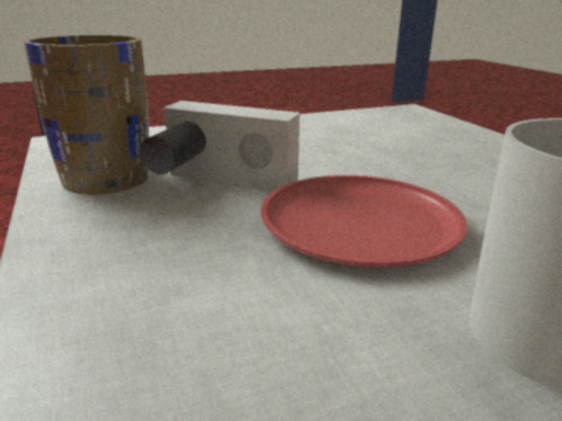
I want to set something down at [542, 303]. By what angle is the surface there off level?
About 89°.
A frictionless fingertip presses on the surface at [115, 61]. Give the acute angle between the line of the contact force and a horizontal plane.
About 0°.
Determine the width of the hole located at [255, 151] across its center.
About 3.1 cm.
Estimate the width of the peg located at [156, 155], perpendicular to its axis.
About 3.1 cm.
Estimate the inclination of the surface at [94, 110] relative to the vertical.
About 1°.
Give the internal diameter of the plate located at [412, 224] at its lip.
About 13.4 cm.
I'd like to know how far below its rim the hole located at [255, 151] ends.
About 1.1 cm.
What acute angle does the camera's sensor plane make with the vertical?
About 25°.
